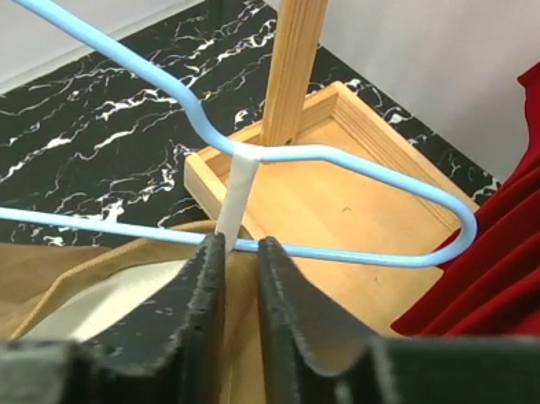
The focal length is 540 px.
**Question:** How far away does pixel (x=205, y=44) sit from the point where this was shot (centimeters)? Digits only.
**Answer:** 77.2

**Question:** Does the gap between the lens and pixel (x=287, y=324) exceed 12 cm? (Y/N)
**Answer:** N

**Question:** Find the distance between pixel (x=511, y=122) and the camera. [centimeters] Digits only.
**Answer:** 64.3

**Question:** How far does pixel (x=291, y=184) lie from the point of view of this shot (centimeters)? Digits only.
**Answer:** 64.9

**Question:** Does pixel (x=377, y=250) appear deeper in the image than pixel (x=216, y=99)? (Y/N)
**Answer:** N

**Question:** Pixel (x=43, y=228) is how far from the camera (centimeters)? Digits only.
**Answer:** 57.6

